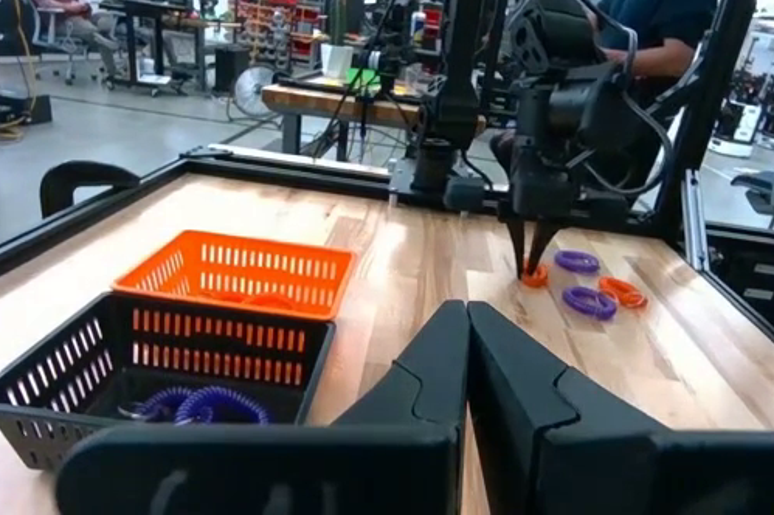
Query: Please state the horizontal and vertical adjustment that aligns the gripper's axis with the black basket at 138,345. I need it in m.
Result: Move the gripper 0.210 m to the left and 0.129 m down.
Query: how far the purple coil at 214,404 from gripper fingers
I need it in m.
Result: The gap is 0.255 m.
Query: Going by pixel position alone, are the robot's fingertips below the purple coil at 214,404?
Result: No.
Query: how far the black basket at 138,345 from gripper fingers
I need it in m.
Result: The gap is 0.318 m.
